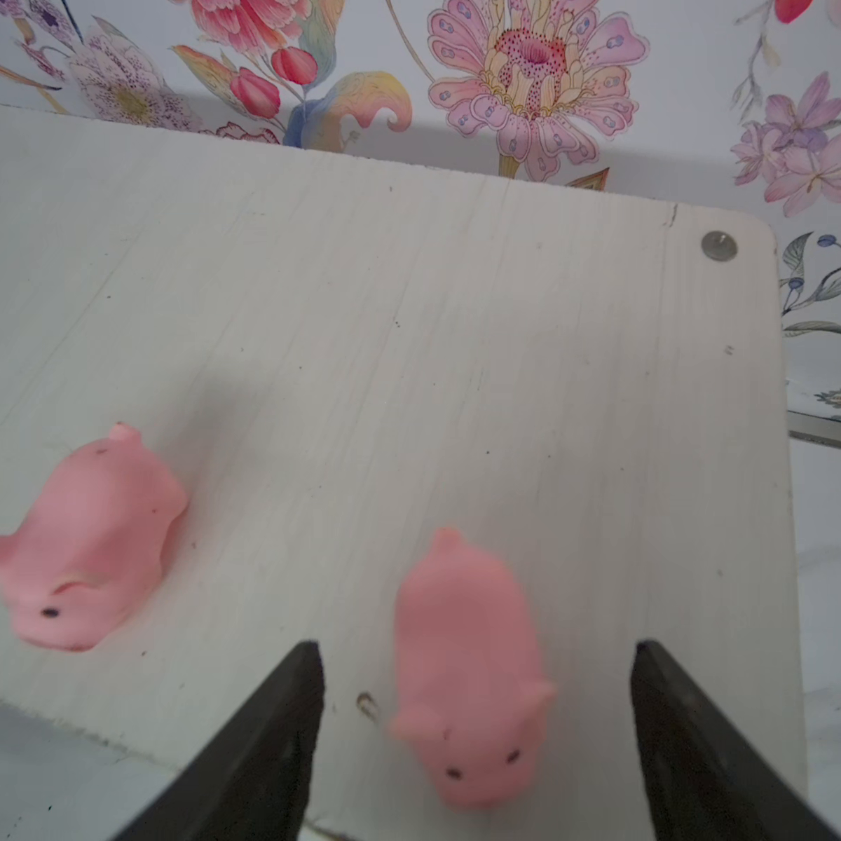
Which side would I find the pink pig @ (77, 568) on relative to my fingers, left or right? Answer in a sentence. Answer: That's left.
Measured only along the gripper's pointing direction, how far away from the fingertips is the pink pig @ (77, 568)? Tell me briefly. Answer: Approx. 0.5 inches.
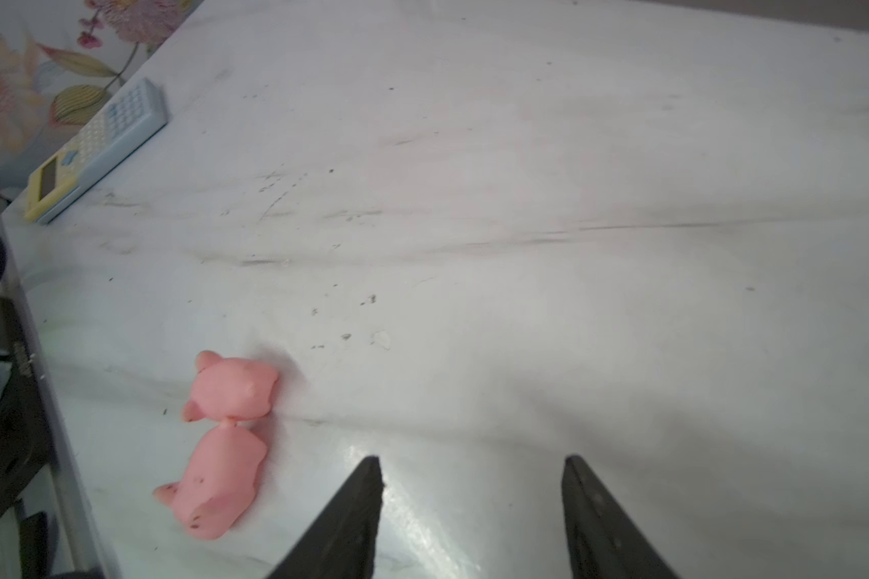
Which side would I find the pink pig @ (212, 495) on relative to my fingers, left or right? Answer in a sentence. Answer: That's left.
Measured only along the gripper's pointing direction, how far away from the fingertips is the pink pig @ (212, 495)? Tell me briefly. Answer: Approx. 1.3 inches.
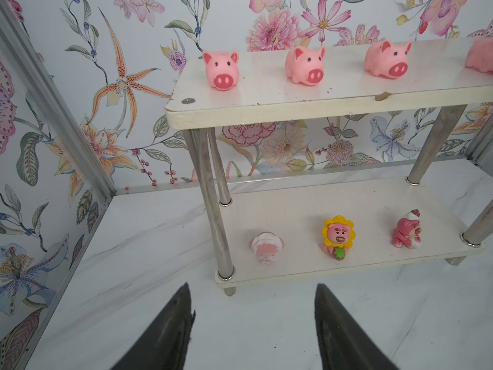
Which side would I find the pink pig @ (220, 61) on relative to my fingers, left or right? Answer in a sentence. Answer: That's left.
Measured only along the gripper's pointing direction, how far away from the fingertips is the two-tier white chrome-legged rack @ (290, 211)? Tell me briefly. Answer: Approx. 12.4 inches.
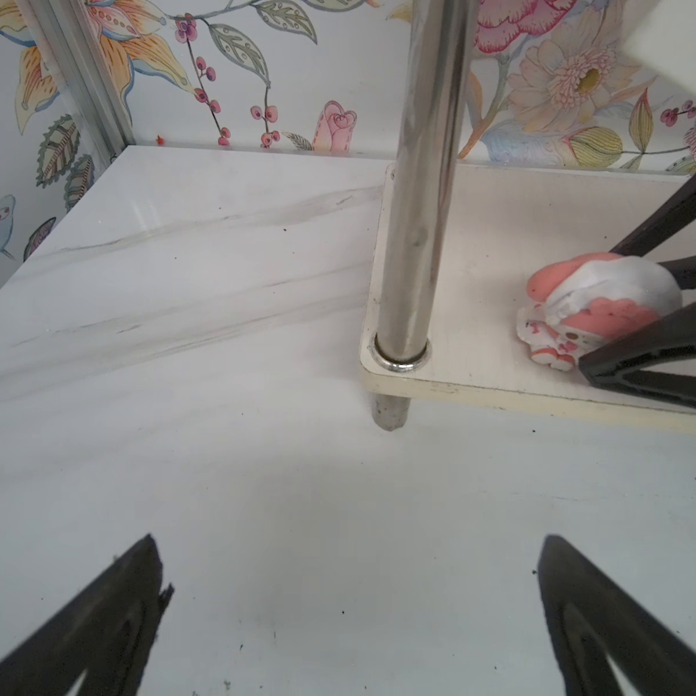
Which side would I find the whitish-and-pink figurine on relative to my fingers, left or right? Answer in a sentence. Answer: That's right.
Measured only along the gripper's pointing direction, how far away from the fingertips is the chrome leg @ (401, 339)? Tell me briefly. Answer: Approx. 4.0 inches.
